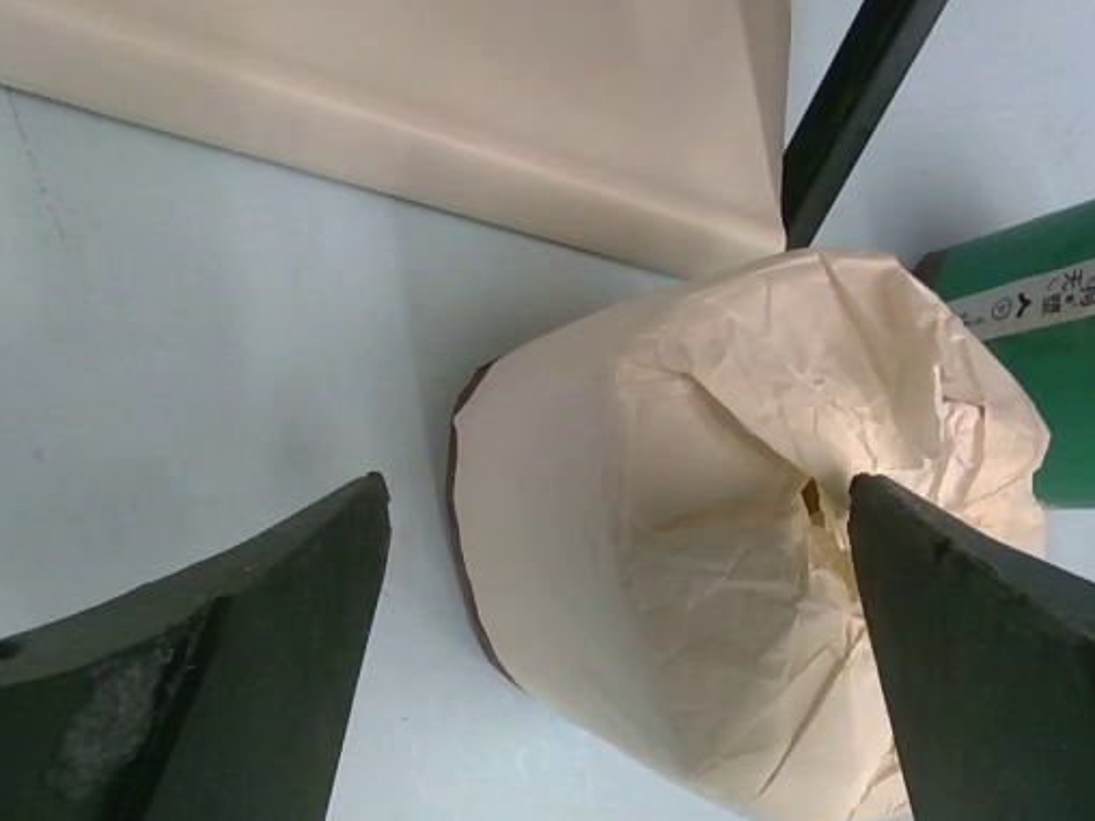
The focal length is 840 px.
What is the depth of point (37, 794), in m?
0.062
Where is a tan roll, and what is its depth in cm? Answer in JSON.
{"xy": [662, 585], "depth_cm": 14.6}
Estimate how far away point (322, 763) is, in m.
0.119
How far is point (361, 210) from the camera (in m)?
0.239
